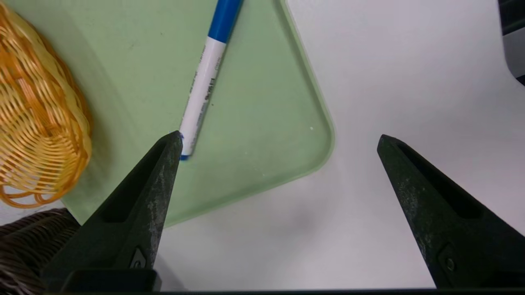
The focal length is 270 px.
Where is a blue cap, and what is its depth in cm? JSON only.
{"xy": [224, 19], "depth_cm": 18.9}
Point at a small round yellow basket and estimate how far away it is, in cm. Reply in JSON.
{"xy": [37, 123], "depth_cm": 22.3}
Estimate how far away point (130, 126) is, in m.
0.238
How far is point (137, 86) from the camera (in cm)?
22.5
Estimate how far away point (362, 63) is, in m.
0.208
